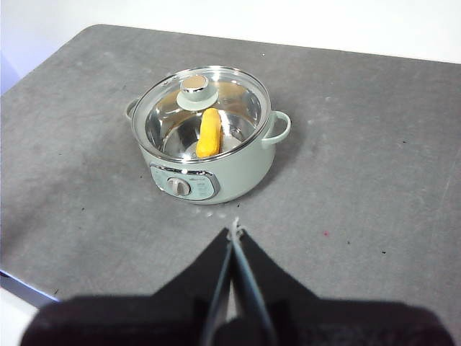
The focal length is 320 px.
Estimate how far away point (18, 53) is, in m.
1.369
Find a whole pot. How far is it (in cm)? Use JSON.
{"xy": [166, 117], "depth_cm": 62.5}
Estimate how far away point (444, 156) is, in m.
0.598
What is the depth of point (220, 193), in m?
0.546
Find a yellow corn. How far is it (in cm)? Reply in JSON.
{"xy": [209, 144], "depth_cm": 58.3}
